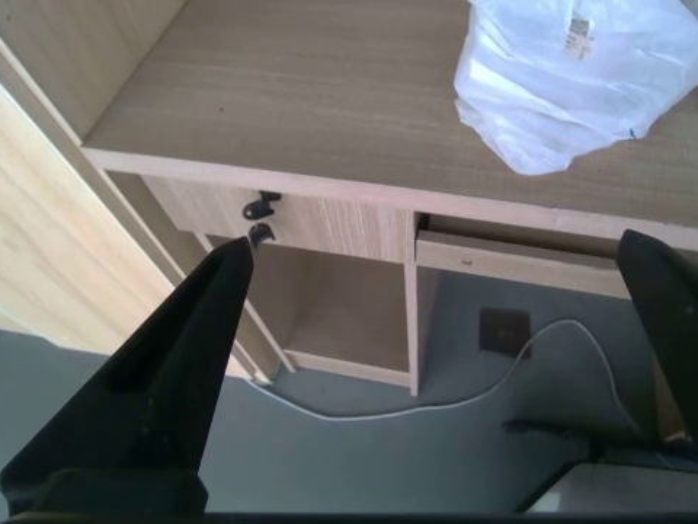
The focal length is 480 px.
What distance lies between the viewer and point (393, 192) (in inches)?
16.25

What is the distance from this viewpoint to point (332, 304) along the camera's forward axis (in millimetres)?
1007

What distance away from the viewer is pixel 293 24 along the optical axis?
1.750ft

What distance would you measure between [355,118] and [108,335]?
736mm

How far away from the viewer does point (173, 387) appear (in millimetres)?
88

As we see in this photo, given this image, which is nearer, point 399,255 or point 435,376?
point 399,255

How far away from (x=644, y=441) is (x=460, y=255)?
71.9cm

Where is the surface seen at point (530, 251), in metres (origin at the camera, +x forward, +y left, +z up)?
(0.471, -0.185, 0.011)

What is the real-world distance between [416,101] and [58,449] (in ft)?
1.437

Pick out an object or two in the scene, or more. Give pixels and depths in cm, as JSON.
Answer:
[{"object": "drawer", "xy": [534, 251], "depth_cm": 47.0}]

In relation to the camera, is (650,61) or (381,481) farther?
(381,481)

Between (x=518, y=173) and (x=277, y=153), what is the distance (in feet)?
0.707

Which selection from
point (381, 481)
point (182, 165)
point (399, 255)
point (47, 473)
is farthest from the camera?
point (381, 481)

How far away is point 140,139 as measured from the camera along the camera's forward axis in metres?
0.468

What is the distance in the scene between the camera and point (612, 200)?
37.0 cm

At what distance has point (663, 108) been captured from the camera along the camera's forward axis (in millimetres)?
347

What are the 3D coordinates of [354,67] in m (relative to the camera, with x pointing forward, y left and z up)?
(0.488, -0.006, 0.199)

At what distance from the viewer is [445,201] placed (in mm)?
403
